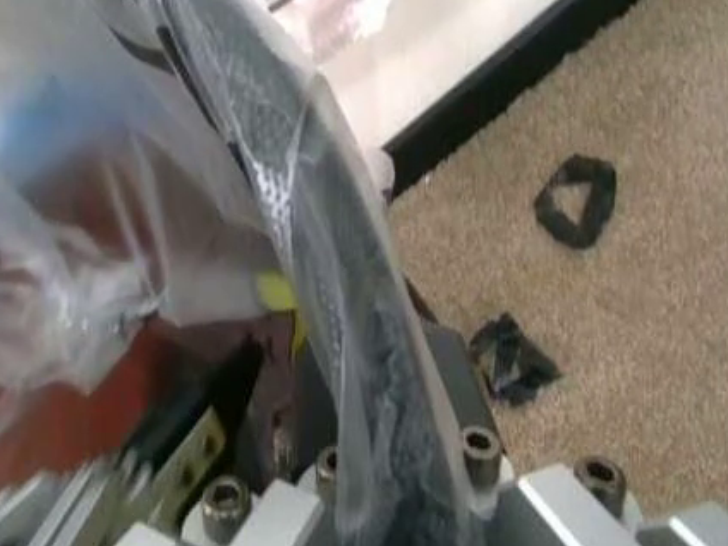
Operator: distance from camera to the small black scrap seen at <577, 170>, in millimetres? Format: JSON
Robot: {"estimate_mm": 475}
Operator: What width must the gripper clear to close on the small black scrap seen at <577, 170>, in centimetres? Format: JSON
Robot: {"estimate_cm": 5.5}
